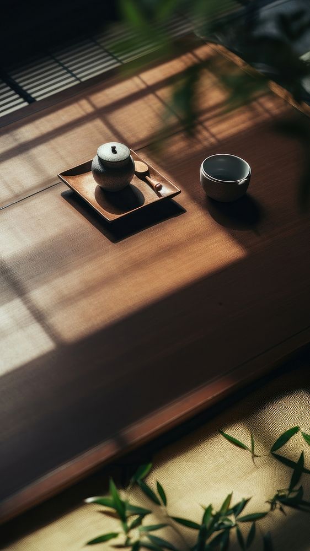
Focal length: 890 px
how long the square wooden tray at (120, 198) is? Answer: 0.21 m
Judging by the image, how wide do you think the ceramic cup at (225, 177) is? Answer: 0.08 m
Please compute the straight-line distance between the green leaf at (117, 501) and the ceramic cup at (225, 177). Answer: 0.57 m
